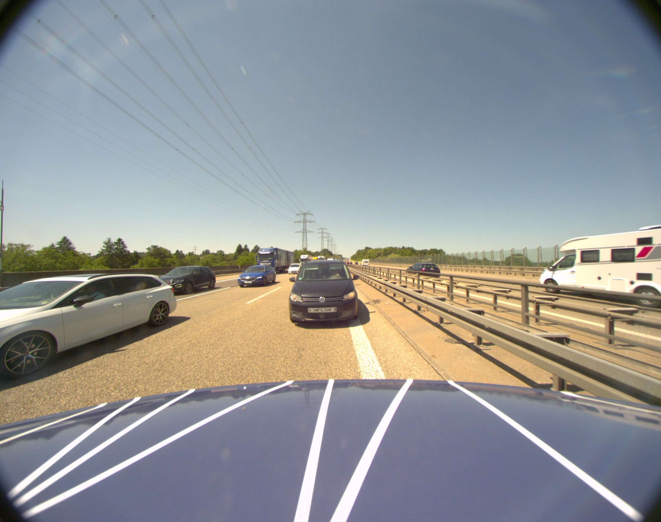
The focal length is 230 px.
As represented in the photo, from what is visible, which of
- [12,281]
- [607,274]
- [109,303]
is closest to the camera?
[109,303]

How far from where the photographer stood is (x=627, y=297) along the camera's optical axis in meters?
8.86

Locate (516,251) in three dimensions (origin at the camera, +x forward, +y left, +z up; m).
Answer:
(30.74, -24.45, 1.57)

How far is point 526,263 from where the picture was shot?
28.8 metres

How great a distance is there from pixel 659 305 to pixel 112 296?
18121 mm

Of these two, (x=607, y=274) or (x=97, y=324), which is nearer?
(x=97, y=324)

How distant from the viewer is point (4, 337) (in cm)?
320

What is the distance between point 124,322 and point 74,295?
1.05m

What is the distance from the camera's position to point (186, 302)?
35.2 feet

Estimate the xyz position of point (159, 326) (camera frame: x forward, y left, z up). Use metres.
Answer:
(6.02, 4.48, -1.63)

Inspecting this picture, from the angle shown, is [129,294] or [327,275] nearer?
[129,294]

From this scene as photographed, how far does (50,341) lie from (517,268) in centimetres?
3887

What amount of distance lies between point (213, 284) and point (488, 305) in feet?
49.9

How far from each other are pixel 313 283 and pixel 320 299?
2131 millimetres

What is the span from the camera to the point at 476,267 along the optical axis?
38623 mm

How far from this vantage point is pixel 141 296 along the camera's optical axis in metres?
5.67

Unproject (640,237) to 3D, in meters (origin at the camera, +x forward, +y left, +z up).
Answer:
(8.30, -11.05, 0.92)

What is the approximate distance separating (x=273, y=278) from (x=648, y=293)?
1875cm

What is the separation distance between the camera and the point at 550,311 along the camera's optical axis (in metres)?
4.71

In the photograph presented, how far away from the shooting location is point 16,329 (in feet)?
11.0

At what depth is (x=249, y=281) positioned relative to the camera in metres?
15.3

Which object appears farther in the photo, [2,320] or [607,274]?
[607,274]

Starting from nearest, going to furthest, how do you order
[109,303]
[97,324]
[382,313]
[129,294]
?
[97,324], [109,303], [129,294], [382,313]
